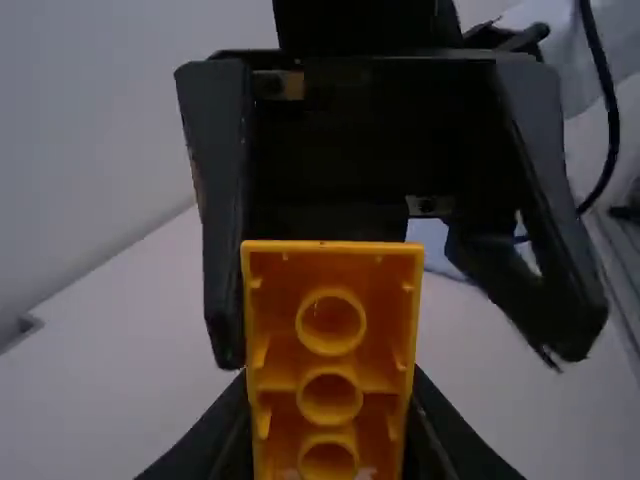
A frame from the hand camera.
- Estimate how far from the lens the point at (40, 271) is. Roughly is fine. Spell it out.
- Eighteen inches
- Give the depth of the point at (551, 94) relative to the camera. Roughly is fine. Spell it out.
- Four inches
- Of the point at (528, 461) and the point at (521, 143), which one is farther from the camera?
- The point at (528, 461)
